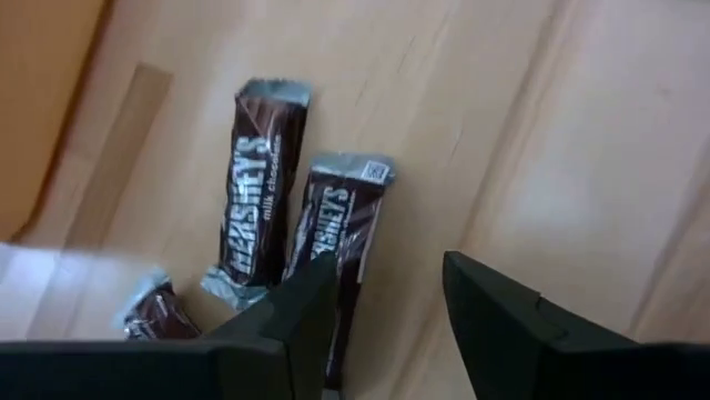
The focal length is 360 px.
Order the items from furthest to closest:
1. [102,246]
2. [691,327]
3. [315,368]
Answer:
[102,246]
[691,327]
[315,368]

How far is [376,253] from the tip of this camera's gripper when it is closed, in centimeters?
1.6

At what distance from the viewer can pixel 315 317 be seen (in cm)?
7.3

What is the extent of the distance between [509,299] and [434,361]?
2.12 inches

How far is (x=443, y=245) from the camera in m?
0.12

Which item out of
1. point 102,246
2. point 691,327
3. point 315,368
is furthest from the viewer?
point 102,246

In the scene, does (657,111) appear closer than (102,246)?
Yes

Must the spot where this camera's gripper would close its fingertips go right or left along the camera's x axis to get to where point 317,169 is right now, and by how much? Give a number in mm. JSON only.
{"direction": "left", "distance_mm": 24}

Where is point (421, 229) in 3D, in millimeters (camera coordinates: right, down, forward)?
(21, 9, 121)

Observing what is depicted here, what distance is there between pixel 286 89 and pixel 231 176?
39 millimetres

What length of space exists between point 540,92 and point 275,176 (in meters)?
0.09

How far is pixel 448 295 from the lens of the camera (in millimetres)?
99

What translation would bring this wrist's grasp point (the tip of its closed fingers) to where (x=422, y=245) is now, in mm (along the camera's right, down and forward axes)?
(11, -5, 11)

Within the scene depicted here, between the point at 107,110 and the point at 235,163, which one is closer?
the point at 235,163

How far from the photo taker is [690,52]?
0.347 ft

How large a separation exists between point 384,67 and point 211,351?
0.12 meters

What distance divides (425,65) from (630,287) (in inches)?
3.73

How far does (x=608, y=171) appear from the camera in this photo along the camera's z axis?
0.11 meters

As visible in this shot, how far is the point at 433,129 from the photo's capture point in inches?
4.86

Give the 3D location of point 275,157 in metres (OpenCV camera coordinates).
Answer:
(-0.029, -0.016, 0.128)

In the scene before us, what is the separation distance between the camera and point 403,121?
0.13 metres

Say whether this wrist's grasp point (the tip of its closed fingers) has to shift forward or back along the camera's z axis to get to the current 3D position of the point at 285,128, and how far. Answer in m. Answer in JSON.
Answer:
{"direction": "forward", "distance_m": 0.021}

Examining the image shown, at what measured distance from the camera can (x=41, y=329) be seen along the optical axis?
0.524 ft

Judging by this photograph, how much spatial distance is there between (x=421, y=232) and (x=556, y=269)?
4.3 centimetres

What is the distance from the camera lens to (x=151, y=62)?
15.8cm

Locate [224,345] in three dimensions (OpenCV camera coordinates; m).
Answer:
(-0.013, 0.014, 0.036)
